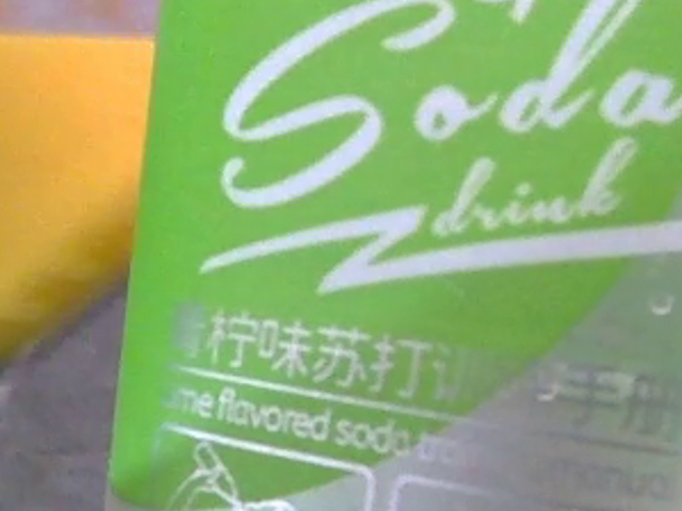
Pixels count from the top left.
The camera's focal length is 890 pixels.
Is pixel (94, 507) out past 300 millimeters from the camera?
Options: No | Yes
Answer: Yes
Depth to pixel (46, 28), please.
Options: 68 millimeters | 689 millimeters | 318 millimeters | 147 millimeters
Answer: 689 millimeters
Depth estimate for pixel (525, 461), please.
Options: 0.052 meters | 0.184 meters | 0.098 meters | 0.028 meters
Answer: 0.052 meters
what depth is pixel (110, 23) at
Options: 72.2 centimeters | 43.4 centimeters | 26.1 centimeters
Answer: 72.2 centimeters
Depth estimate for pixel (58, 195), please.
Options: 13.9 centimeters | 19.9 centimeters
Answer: 13.9 centimeters
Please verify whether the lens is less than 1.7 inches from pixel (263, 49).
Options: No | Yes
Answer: No
